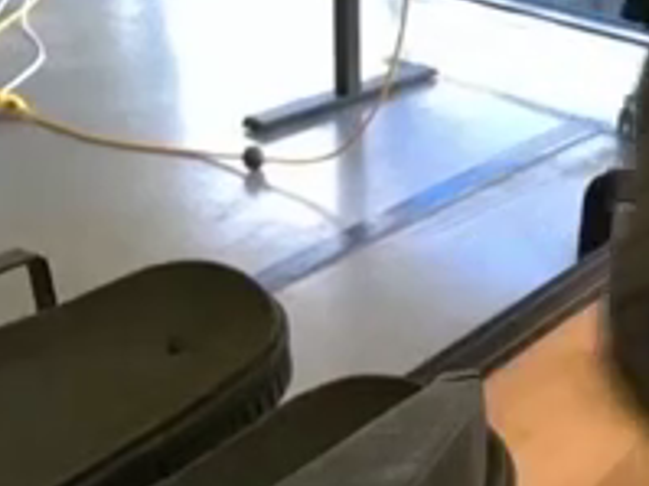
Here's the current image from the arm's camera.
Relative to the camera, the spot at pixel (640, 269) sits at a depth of 0.36m.
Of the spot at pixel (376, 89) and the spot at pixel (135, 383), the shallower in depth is the spot at pixel (135, 383).
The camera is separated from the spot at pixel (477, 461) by 0.10m.
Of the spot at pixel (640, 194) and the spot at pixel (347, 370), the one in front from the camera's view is the spot at pixel (640, 194).
